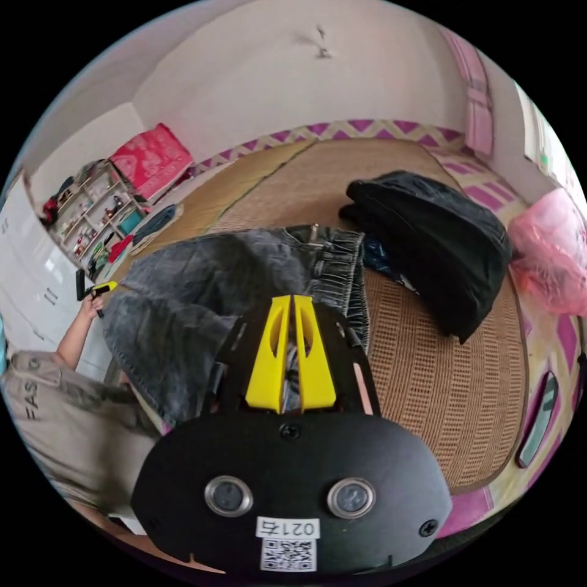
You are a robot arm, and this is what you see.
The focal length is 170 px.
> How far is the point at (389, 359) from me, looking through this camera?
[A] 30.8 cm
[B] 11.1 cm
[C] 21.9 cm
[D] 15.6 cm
[A] 30.8 cm
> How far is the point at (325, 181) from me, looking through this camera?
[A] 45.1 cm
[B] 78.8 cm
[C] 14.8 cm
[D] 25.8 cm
[B] 78.8 cm
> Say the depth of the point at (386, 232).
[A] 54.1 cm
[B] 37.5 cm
[B] 37.5 cm
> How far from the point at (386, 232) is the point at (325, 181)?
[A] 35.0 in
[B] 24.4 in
[B] 24.4 in
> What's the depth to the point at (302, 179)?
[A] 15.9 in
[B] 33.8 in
[B] 33.8 in
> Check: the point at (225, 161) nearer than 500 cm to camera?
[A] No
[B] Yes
[B] Yes
